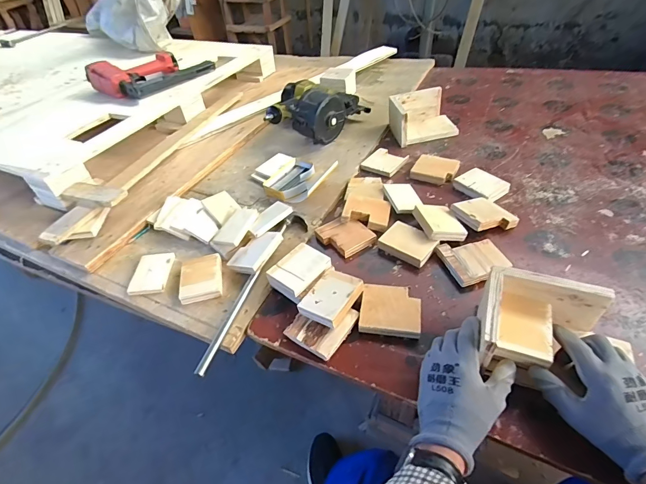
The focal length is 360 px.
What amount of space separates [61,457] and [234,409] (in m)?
0.498

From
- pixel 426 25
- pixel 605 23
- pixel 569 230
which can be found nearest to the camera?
pixel 569 230

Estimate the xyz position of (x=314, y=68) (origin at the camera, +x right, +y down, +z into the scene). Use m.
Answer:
(-0.031, -0.623, 1.278)

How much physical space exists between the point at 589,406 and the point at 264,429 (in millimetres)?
897

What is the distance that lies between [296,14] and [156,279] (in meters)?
2.180

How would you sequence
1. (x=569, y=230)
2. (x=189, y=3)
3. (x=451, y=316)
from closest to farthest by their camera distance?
(x=451, y=316) → (x=569, y=230) → (x=189, y=3)

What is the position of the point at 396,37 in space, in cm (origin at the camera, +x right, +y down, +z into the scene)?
(42.4, -118.3, 206.0)

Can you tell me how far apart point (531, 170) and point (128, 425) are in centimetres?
131.7

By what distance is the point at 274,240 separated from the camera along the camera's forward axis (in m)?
0.656

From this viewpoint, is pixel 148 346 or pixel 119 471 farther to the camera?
pixel 148 346

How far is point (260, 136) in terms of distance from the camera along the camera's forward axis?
39.16 inches

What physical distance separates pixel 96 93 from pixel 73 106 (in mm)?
84

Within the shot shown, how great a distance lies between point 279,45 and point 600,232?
2.284m

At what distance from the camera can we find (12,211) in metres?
0.818

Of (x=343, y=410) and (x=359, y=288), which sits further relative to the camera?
(x=343, y=410)

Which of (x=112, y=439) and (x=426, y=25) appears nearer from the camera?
(x=112, y=439)

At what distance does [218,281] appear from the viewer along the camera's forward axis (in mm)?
640

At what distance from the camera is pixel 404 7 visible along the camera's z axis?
5.900 feet

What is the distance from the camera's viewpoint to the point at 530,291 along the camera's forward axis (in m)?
0.489

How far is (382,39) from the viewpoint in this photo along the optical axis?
7.182 feet

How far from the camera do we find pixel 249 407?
43.75 inches

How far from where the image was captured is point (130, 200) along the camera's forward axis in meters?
0.822

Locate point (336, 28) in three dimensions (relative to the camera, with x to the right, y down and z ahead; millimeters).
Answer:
(81, -1263, 2099)
